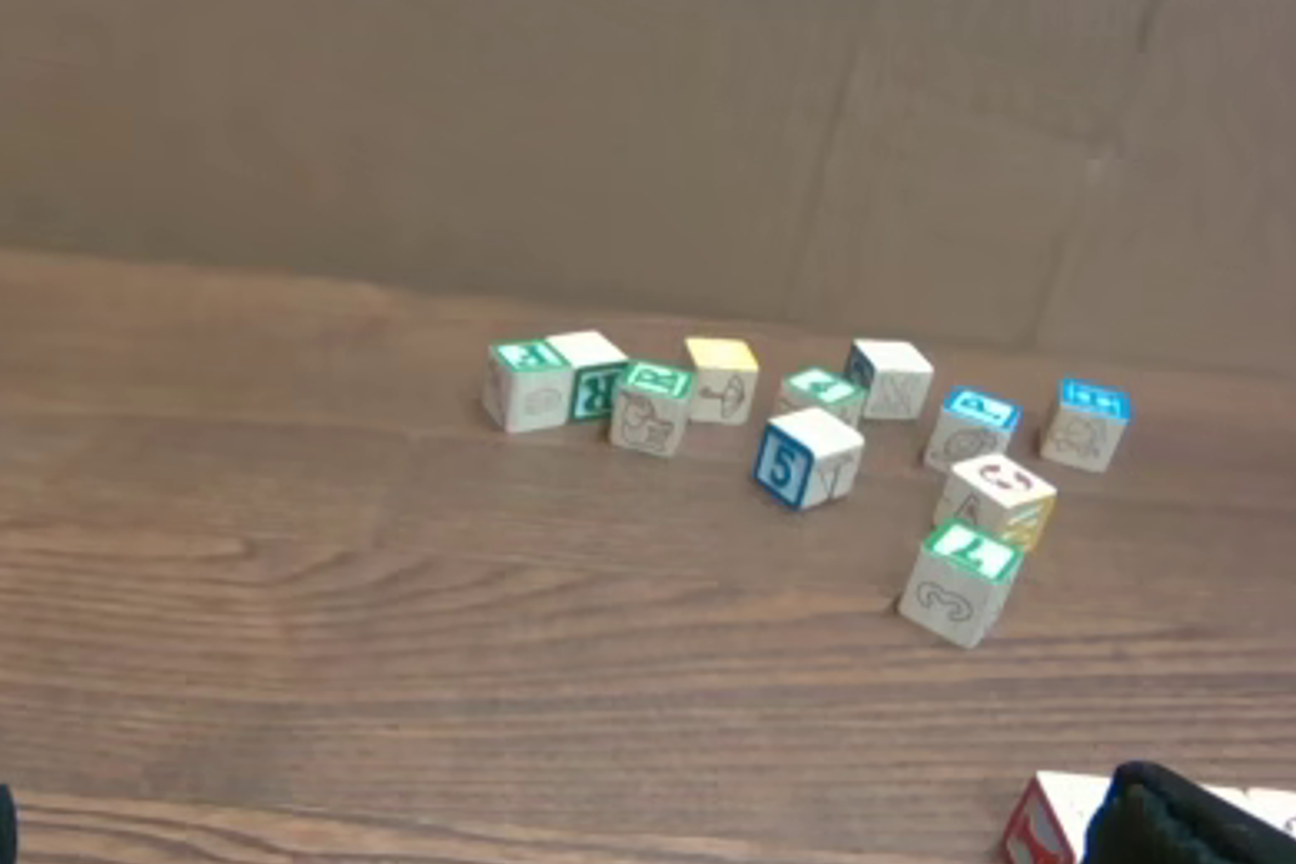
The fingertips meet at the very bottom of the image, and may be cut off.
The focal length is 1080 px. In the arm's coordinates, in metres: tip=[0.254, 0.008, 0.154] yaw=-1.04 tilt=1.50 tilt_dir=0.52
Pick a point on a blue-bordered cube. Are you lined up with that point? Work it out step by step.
Blue-bordered cube: pixel (812, 450)
Where the gripper would land if it went straight down: below the picture
Offset right in the picture: about 0.141 m
Offset up in the picture: about 0.316 m
Picture right, in the arm's axes = (cos(yaw), sin(yaw)) = (cos(-1.04), sin(-1.04)) = (0.506, -0.862)
Picture up, in the arm's axes = (-sin(yaw), cos(yaw)) = (0.862, 0.506)
Move = offset right * picture right + offset up * picture up = 0.141 * (0.506, -0.862) + 0.316 * (0.862, 0.506) = (0.344, 0.038) m
Target = tip + move = (0.254, 0.008) + (0.344, 0.038) = (0.598, 0.046) m
Distance to move = sqrt(0.344^2 + 0.038^2) = 0.346 m
Lined up (within 0.02 m)? 0.346 >= 0.02, so no
